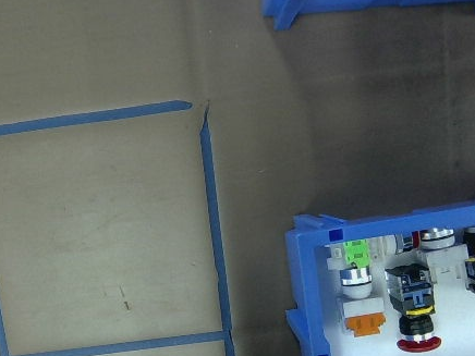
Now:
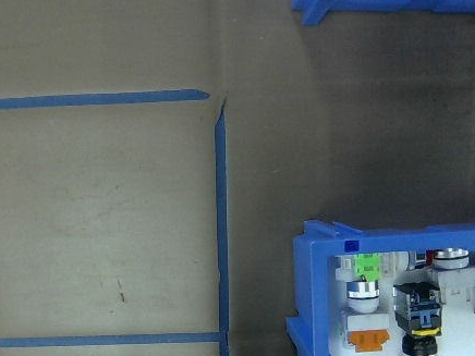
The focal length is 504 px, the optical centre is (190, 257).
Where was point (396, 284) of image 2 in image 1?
[387, 268]
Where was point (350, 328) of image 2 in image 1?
[346, 314]
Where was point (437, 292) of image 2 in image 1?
[427, 272]
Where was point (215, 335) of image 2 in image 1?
[219, 334]
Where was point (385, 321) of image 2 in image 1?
[379, 305]
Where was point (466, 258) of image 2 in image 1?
[452, 237]
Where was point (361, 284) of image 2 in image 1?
[353, 271]
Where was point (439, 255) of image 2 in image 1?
[426, 236]
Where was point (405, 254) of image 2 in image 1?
[392, 238]
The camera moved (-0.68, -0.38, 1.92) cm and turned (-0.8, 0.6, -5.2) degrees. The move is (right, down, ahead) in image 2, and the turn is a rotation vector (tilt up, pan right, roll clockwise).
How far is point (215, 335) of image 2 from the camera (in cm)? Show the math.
Match in image 1: (219, 334)
Lens distortion: small
Corrected for the turn = (219, 334) rotated by (0.8, -0.6, 5.2) degrees = (207, 329)
Parallax in x = 207 − 215 = -8 px, too small to triangulate
Estimated depth ≈ 50.7 cm
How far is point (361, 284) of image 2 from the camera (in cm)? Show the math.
Match in image 1: (353, 271)
Lens distortion: small
Corrected for the turn = (353, 271) rotated by (0.8, -0.6, 5.2) degrees = (346, 278)
Parallax in x = 346 − 361 = -15 px
Pixels from centre = 346 − 190 = 156 px
Depth = (focal length × move right − pixels from centre × move ahead) ÷ parallax = (504 × (-0.68) − 156 × 1.92) ÷ (-15) = (-342.72 − 299.52) ÷ (-15) = -642.24 ÷ (-15) = 42.8 cm
